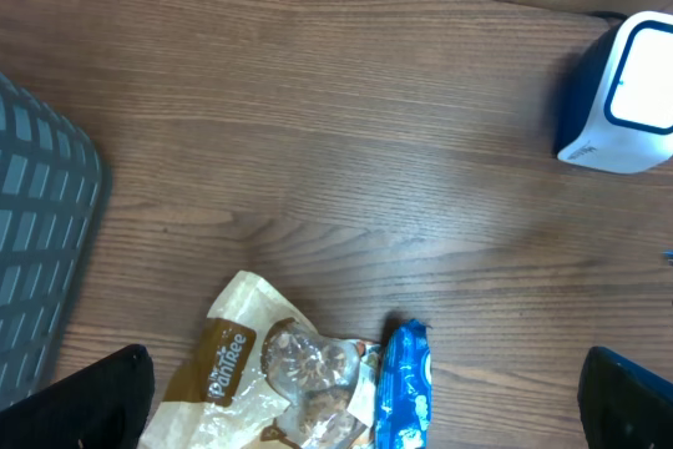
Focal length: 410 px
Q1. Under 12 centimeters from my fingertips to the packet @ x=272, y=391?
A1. no

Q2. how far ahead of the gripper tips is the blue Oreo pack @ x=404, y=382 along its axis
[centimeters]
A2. 18.4 centimeters

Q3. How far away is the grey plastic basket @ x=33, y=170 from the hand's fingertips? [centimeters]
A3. 28.8 centimeters

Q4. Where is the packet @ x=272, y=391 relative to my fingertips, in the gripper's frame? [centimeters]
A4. 7.7 centimeters left, then 21.0 centimeters down, then 17.9 centimeters forward

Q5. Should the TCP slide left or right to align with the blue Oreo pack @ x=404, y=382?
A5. right

